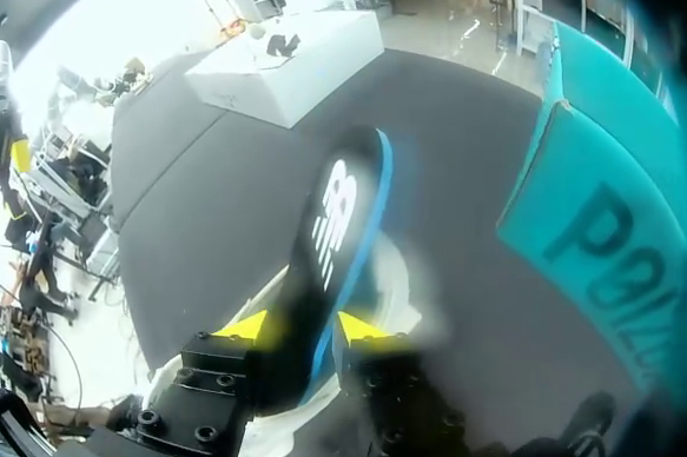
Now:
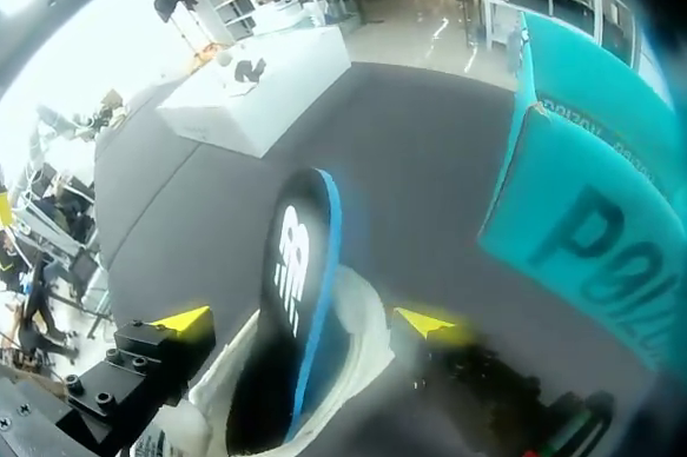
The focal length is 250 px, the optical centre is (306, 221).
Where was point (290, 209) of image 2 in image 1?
[339, 162]
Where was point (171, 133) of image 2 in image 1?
[196, 101]
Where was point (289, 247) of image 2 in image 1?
[333, 199]
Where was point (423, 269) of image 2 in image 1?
[442, 250]
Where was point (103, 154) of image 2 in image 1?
[123, 118]
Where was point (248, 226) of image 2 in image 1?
[271, 193]
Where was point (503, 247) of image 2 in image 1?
[520, 239]
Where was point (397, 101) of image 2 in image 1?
[428, 90]
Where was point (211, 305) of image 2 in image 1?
[226, 268]
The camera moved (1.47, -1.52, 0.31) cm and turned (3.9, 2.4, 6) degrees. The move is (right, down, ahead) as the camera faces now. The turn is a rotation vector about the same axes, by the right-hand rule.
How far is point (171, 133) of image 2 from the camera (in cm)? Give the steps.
In image 1: (196, 101)
Lens distortion: too large to triangulate
Depth: about 61.3 cm
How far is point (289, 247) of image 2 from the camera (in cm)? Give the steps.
In image 1: (333, 199)
Lens distortion: small
Corrected for the turn = (333, 199) rotated by (-3.9, -2.4, -6) degrees = (321, 214)
Parallax in y = 214 - 247 = -33 px
Pixels from centre = 214 - 221 = -7 px
Depth = (focal length * move down - pixels from centre * move ahead) / parallax = (250 * (-1.52) - (-7) * 0.31) / (-33) = (-380 - (-2.17)) / (-33) = -377.83 / (-33) = 11.4 cm
